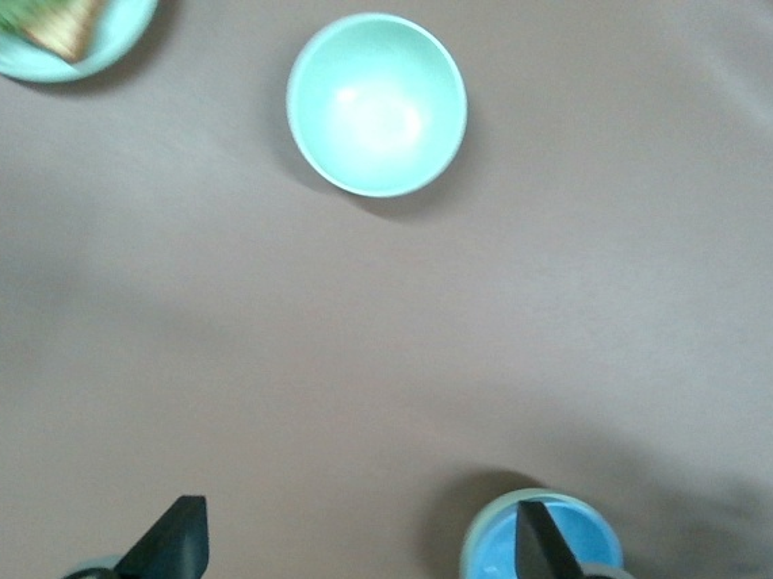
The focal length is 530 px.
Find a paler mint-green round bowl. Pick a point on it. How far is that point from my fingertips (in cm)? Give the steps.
Where the fingertips would meet: pixel (362, 528), depth ≈ 16.4 cm
Paler mint-green round bowl: pixel (378, 94), depth ≈ 44.2 cm
Ahead = object depth − fingertip depth = 44.2 − 16.4 = 27.8 cm
Right of the fingertips ≈ -0.4 cm
Down from the fingertips ≈ -26.2 cm
Straight-line distance = √(ahead² + right² + down²) = √(27.8² + (-0.4)² + (-26.2)²) = 38.2 cm
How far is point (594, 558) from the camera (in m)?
0.46
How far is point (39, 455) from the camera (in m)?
0.47
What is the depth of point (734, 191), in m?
0.48
